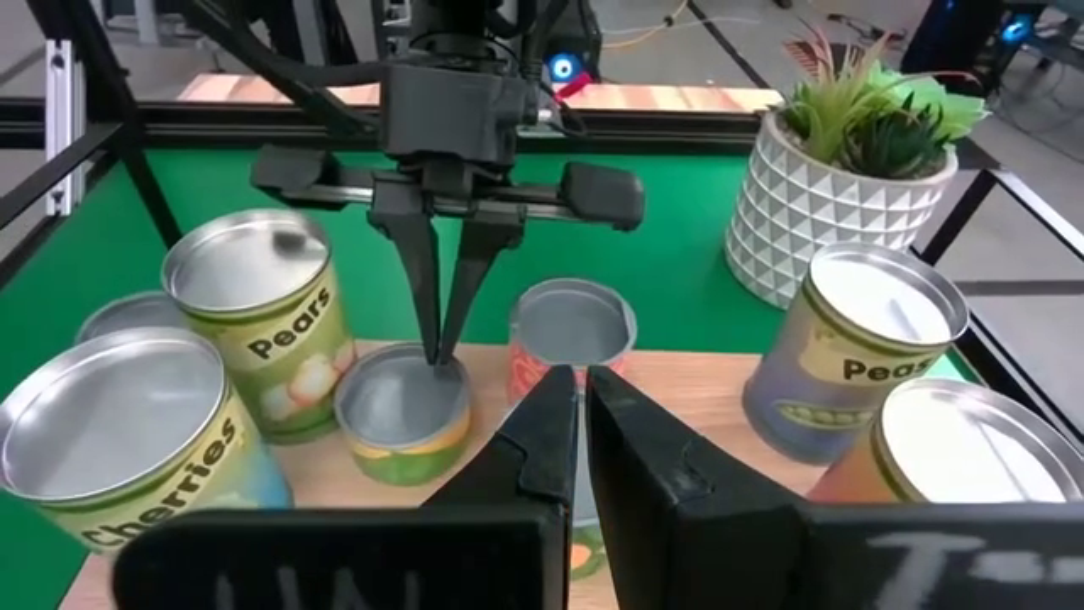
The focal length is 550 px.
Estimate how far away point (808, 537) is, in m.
0.036
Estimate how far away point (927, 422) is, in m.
0.196
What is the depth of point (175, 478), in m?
0.173
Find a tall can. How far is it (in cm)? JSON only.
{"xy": [874, 322], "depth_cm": 23.0}
